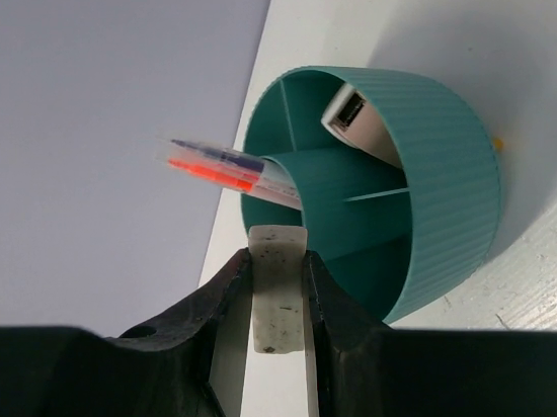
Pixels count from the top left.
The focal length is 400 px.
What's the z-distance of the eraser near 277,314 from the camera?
about 15.2 cm
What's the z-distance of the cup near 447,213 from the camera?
about 17.2 cm
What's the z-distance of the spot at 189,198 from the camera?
about 51.5 cm
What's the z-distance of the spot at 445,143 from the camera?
about 17.7 cm
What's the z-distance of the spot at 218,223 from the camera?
about 56.3 cm
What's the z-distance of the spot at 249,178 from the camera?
about 21.0 cm
